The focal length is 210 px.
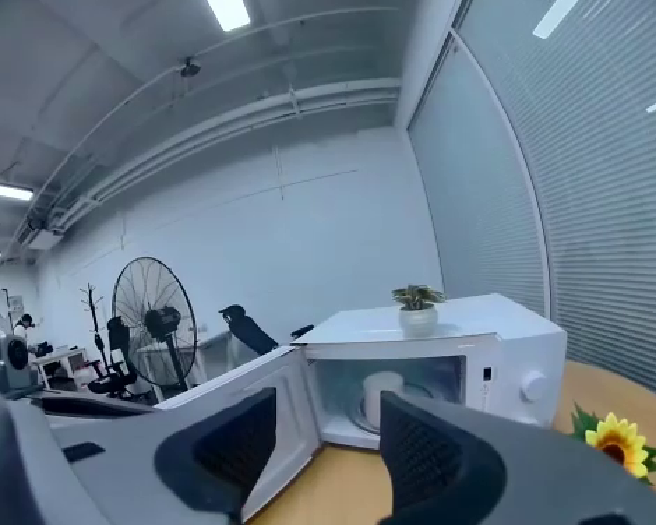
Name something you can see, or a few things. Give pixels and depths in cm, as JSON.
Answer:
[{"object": "cup", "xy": [373, 391], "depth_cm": 34.2}]

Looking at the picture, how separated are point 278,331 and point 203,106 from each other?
2.68 m

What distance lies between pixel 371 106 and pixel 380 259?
1783 millimetres

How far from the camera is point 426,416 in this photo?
0.195 ft

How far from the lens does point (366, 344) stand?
0.32m

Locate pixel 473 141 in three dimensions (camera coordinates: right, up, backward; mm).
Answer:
(846, 732, -1022)

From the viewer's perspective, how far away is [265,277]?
82.17 inches

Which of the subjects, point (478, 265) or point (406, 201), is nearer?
point (478, 265)

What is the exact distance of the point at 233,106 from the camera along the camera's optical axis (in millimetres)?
1947

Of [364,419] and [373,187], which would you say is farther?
[373,187]

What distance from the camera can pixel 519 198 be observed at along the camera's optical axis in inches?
30.76

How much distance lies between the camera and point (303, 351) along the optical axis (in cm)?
37.3

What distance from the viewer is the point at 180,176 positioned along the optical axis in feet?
7.49

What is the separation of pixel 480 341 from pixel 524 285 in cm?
95.6

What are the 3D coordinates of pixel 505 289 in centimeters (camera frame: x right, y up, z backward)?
(100.2, -13.0, -96.8)

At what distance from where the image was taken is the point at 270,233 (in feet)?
6.95

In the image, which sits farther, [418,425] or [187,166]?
[187,166]

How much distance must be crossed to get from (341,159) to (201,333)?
7.839 ft
